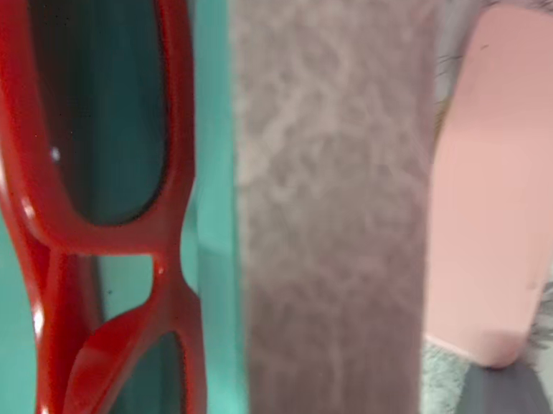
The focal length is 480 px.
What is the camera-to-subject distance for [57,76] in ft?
0.290

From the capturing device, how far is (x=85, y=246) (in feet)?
0.323

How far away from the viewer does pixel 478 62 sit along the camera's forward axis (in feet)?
0.729

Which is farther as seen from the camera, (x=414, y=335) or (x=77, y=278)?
(x=77, y=278)

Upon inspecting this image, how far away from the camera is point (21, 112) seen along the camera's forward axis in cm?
8.5

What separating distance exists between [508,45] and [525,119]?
36mm

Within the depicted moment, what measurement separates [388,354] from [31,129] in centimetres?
6.9

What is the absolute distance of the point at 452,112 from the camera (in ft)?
0.742

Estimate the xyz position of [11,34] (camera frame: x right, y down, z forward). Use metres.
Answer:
(-0.043, -0.027, 0.081)

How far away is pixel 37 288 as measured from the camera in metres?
0.100

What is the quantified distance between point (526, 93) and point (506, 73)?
0.046 ft

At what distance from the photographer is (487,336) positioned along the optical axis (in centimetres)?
25.3

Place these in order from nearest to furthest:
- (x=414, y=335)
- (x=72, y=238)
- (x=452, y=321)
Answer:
(x=414, y=335) < (x=72, y=238) < (x=452, y=321)

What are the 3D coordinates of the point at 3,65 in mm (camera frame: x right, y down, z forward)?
(-43, -22, 81)

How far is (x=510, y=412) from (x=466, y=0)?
19.1 centimetres

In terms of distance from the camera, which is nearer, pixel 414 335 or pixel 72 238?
pixel 414 335

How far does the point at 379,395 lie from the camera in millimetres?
55
